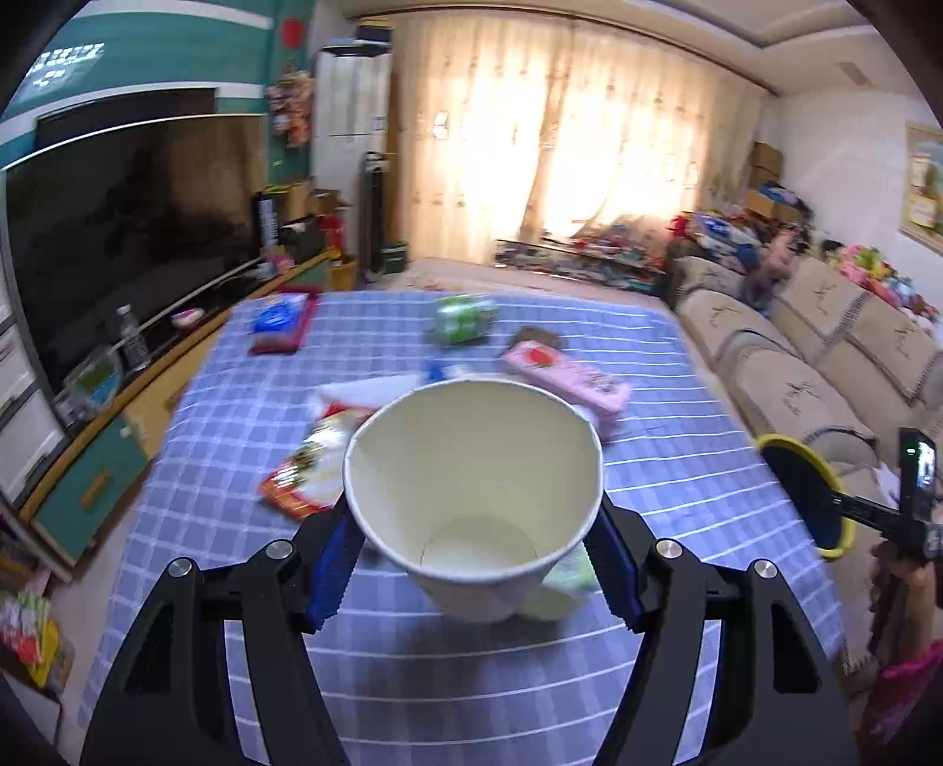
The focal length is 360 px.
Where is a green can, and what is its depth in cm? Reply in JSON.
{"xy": [463, 317], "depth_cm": 41.1}
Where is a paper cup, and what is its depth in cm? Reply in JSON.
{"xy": [472, 482], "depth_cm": 13.0}
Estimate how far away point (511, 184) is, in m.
2.46
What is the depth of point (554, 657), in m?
0.16
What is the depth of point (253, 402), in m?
0.31
